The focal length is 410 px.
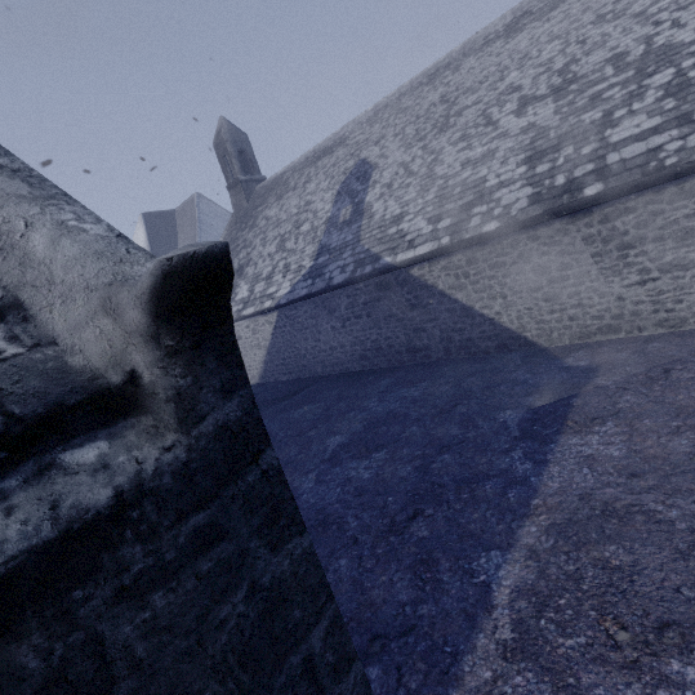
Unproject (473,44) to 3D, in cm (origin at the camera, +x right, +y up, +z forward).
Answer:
(420, 1006, 1389)

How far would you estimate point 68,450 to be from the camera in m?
1.60

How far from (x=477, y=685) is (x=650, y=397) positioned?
189 inches

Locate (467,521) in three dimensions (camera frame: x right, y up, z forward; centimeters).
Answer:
(134, -194, 458)

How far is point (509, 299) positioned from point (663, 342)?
3037 millimetres

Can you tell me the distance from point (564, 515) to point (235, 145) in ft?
77.1

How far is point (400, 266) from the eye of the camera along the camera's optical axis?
10965 millimetres

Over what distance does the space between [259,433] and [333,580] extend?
10.2 feet

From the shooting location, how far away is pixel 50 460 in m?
1.55

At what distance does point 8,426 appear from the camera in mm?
1474

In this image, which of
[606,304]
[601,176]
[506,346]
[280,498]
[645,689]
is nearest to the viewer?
[280,498]

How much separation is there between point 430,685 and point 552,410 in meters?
4.56

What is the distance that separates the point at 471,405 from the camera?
7679 mm

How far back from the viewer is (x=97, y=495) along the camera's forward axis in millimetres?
1518

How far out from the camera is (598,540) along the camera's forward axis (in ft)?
12.3

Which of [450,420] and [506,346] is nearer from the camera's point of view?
[450,420]

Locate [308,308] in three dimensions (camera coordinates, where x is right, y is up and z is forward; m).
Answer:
(-1.31, 1.30, 13.94)

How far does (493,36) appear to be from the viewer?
13.4 metres

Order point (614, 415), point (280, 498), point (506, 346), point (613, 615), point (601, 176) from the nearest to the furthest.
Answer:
1. point (280, 498)
2. point (613, 615)
3. point (614, 415)
4. point (601, 176)
5. point (506, 346)

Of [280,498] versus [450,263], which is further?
[450,263]

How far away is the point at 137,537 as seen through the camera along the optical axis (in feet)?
5.12

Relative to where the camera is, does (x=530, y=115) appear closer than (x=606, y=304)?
No

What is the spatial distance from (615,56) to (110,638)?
12.7 meters
